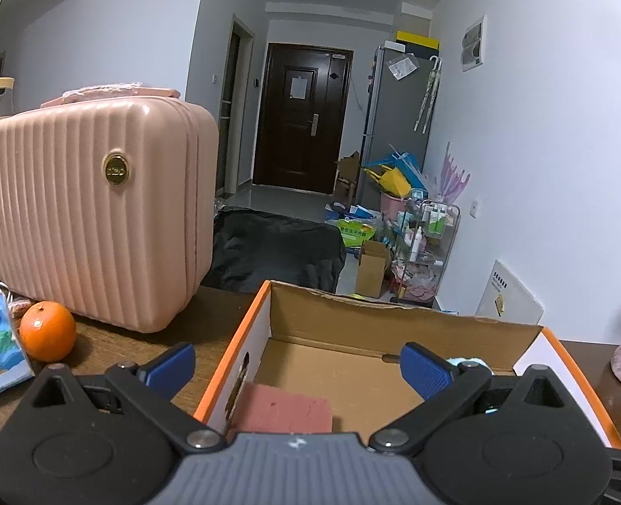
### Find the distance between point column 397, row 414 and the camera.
roughly 0.26 metres

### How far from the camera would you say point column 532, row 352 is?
roughly 0.30 metres

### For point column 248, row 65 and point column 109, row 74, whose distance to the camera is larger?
point column 248, row 65

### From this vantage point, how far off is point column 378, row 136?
roughly 2.60 metres

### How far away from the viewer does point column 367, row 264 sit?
roughly 1.97 metres

